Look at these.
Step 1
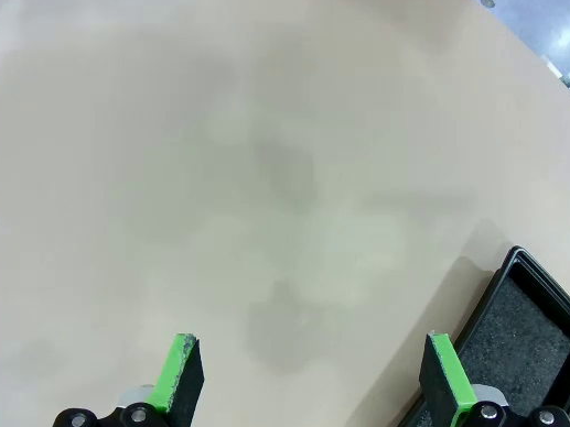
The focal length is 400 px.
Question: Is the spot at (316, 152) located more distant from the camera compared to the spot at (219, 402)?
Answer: Yes.

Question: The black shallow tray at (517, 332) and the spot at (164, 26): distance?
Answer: ~35.1 centimeters.

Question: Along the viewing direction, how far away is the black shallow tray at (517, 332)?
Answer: ~25.0 centimeters.

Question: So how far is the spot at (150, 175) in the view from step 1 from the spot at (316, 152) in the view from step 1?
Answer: ~11.2 centimeters.

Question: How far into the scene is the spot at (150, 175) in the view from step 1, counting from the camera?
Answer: ~24.9 centimeters.

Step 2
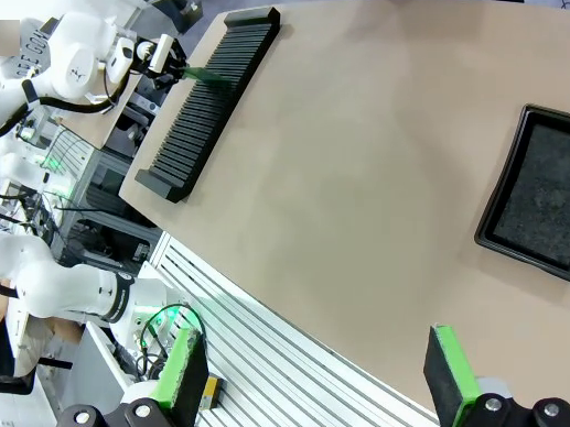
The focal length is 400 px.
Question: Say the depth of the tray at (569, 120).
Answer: ~37.7 centimeters.

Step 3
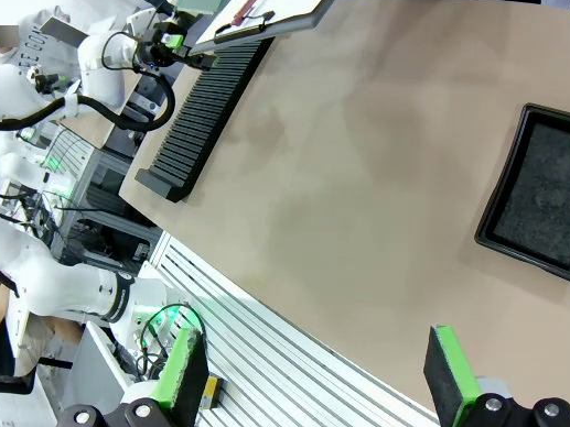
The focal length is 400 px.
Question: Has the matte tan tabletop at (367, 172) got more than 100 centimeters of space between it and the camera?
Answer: No.

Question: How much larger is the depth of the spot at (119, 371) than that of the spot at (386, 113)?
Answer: ~38.0 centimeters.

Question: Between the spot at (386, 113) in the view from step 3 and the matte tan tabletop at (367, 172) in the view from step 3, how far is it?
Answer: ~9.9 centimeters.

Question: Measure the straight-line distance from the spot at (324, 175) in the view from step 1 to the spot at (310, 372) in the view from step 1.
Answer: ~13.0 centimeters.

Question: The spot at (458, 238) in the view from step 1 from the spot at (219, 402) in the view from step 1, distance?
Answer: ~19.9 centimeters.

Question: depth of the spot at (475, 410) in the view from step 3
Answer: ~8.3 centimeters.

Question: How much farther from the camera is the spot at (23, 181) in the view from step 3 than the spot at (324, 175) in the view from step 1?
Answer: 131.7 centimeters.

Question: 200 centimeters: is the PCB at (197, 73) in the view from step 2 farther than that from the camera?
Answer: No.

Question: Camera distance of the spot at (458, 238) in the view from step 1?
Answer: ~26.7 centimeters.

